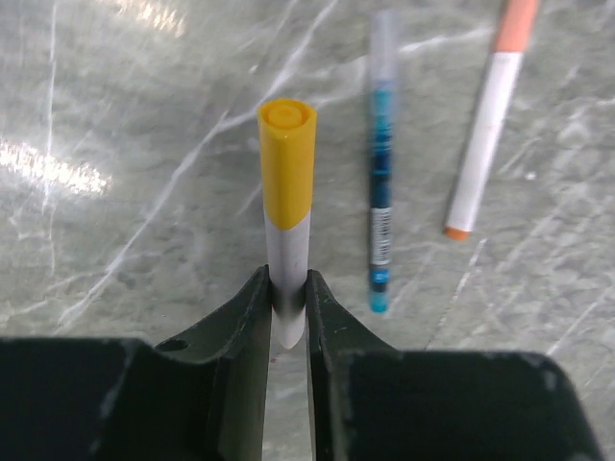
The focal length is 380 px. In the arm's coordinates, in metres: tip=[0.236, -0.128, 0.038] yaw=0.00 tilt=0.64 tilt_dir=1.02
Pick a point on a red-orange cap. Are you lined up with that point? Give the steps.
Red-orange cap: at (516, 24)
Going straight down, the gripper lands at: (270, 250)
Offset right in the picture ~ 0.112 m
Offset up in the picture ~ 0.100 m
Picture right, in the arm's axes = (cos(yaw), sin(yaw)) = (cos(0.00), sin(0.00)) = (1.000, 0.000)
Picture up, in the arm's axes = (-sin(yaw), cos(yaw)) = (0.000, 1.000)
Move = offset right * picture right + offset up * picture up = 0.112 * (1.000, 0.000) + 0.100 * (0.000, 1.000) = (0.112, 0.100) m
Goal = tip + move = (0.236, -0.128) + (0.112, 0.100) = (0.348, -0.028) m
Distance to move = sqrt(0.112**2 + 0.100**2) = 0.150 m
Lined up (within 0.02 m)? 0.150 >= 0.02, so no
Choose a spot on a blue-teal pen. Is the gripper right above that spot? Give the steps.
Blue-teal pen: at (381, 182)
Going straight down, the gripper lands at: (270, 250)
Offset right in the picture ~ 0.050 m
Offset up in the picture ~ 0.030 m
Picture right, in the arm's axes = (cos(yaw), sin(yaw)) = (cos(0.00), sin(0.00)) = (1.000, 0.000)
Picture up, in the arm's axes = (-sin(yaw), cos(yaw)) = (0.000, 1.000)
Move = offset right * picture right + offset up * picture up = 0.050 * (1.000, 0.000) + 0.030 * (0.000, 1.000) = (0.050, 0.030) m
Goal = tip + move = (0.236, -0.128) + (0.050, 0.030) = (0.286, -0.098) m
Distance to move = sqrt(0.050**2 + 0.030**2) = 0.058 m
Lined up (within 0.02 m)? 0.058 >= 0.02, so no
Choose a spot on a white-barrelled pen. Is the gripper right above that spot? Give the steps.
White-barrelled pen: at (286, 252)
Going straight down, the gripper lands at: (270, 250)
Offset right in the picture ~ -0.011 m (as if seen from straight overhead; perspective puts the point's pixel right of the landing spot)
Offset up in the picture ~ 0.023 m
Picture right, in the arm's axes = (cos(yaw), sin(yaw)) = (cos(0.00), sin(0.00)) = (1.000, 0.000)
Picture up, in the arm's axes = (-sin(yaw), cos(yaw)) = (0.000, 1.000)
Move = offset right * picture right + offset up * picture up = -0.011 * (1.000, 0.000) + 0.023 * (0.000, 1.000) = (-0.011, 0.023) m
Goal = tip + move = (0.236, -0.128) + (-0.011, 0.023) = (0.225, -0.105) m
Distance to move = sqrt((-0.011)**2 + 0.023**2) = 0.025 m
Lined up (within 0.02 m)? 0.025 >= 0.02, so no
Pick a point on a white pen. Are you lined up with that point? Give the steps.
White pen: at (480, 154)
Going straight down, the gripper lands at: (270, 250)
Offset right in the picture ~ 0.104 m
Offset up in the picture ~ 0.042 m
Picture right, in the arm's axes = (cos(yaw), sin(yaw)) = (cos(0.00), sin(0.00)) = (1.000, 0.000)
Picture up, in the arm's axes = (-sin(yaw), cos(yaw)) = (0.000, 1.000)
Move = offset right * picture right + offset up * picture up = 0.104 * (1.000, 0.000) + 0.042 * (0.000, 1.000) = (0.104, 0.042) m
Goal = tip + move = (0.236, -0.128) + (0.104, 0.042) = (0.340, -0.086) m
Distance to move = sqrt(0.104**2 + 0.042**2) = 0.112 m
Lined up (within 0.02 m)? 0.112 >= 0.02, so no
